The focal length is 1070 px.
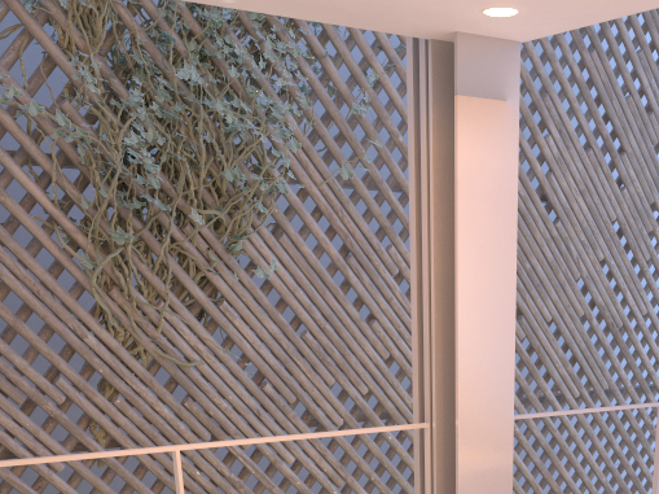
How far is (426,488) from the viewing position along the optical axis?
233 cm

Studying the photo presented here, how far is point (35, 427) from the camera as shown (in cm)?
335

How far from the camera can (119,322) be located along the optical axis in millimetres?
3542

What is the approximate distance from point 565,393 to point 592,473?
1.56 ft

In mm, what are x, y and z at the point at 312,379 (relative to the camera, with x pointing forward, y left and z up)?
(3973, 71, -420)

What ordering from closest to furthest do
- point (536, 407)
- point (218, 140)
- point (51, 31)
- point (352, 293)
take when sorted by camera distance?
point (218, 140)
point (536, 407)
point (51, 31)
point (352, 293)

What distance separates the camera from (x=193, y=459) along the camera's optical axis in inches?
144

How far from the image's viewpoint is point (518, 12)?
2.10 metres

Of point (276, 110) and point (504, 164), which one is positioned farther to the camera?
point (276, 110)

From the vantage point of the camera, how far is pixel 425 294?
92.2 inches

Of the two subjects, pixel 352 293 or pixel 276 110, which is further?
pixel 352 293

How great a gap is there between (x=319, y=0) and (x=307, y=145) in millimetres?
1944

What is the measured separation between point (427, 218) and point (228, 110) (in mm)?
1454

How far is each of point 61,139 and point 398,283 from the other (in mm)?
1316

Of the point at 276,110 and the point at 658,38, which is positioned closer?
the point at 276,110

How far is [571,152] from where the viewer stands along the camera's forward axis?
4.81 m

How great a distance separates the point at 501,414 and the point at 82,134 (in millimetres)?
1608

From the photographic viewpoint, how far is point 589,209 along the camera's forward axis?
490 centimetres

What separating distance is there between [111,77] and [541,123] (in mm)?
1866

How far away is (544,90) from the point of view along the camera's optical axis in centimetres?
480

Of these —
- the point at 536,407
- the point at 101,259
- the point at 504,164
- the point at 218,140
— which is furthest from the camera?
the point at 536,407

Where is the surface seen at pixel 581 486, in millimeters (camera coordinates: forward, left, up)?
(4966, -1147, -985)

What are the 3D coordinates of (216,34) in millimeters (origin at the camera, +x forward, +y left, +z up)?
(3919, 323, 569)
